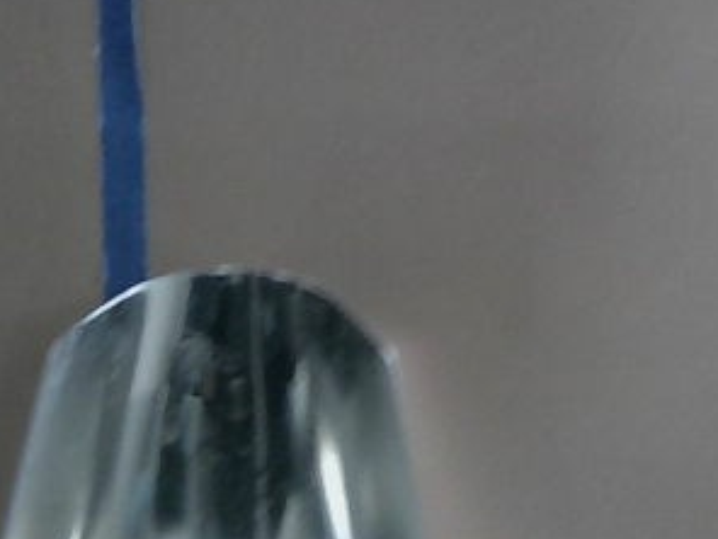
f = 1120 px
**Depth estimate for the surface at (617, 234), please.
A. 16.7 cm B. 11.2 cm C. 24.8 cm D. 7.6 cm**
C

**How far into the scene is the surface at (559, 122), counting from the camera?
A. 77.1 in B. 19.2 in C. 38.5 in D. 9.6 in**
D

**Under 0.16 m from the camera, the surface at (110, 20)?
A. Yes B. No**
B

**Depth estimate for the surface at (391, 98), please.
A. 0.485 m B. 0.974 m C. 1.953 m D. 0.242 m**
D

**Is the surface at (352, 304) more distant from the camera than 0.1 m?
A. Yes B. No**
A

